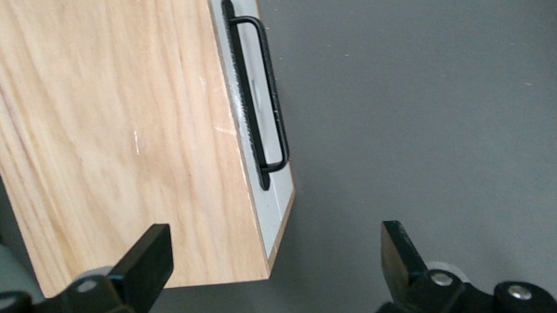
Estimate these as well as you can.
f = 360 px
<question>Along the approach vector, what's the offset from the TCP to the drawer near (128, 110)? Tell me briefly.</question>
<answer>181mm from the fingertips.</answer>
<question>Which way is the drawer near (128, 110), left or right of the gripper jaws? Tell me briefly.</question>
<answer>The drawer near (128, 110)? left.</answer>
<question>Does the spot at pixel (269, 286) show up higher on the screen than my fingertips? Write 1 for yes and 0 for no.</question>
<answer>0.</answer>
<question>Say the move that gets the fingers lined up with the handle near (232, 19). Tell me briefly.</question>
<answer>Correction is 57mm left and 134mm up.</answer>
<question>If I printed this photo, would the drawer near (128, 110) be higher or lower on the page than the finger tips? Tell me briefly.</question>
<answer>The drawer near (128, 110) is higher in the photo.</answer>
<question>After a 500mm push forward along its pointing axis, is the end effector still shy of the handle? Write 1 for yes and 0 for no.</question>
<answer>0</answer>
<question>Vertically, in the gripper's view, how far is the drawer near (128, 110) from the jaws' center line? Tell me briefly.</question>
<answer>Just 45mm up.</answer>
